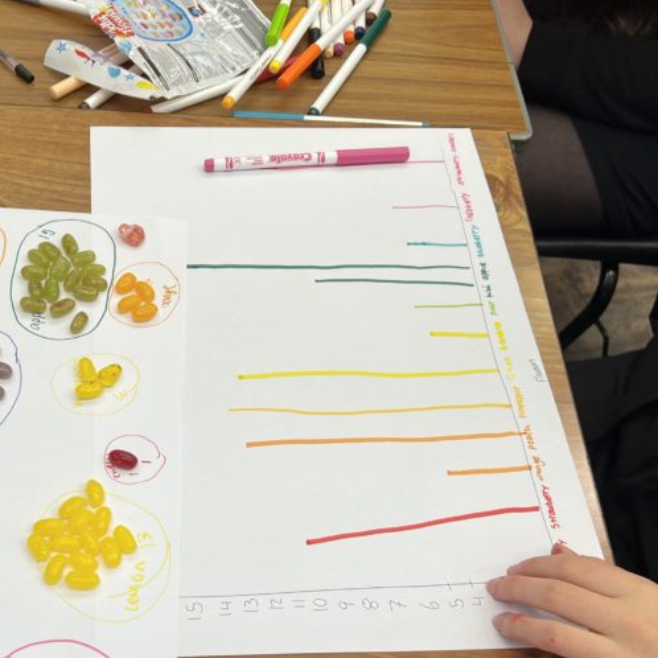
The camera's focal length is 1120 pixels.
Query: Grasp planning: width of the felt tip marker at (x=309, y=159)? I need it in meters.
Result: ~0.010 metres
Query: What's the end-to-end length of the felt tip marker at (x=309, y=159)? I need it in meters.
Result: ~0.151 metres
Query: What is the distance between the camera and the felt tip marker at (x=309, y=159)? I need it in meters.
Result: ~0.817 metres
